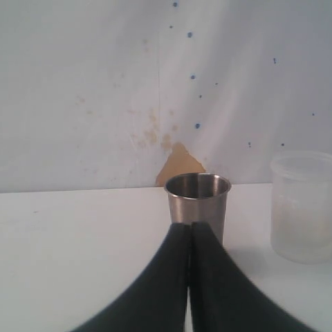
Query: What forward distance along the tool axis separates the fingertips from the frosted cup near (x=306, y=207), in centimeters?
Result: 28.9 centimeters or so.
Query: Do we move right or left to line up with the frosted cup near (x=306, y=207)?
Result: Looks like right.
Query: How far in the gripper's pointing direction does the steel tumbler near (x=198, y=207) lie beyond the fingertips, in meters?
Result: 0.254 meters forward.
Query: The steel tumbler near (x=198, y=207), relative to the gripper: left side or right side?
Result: For the steel tumbler near (x=198, y=207), it's right.
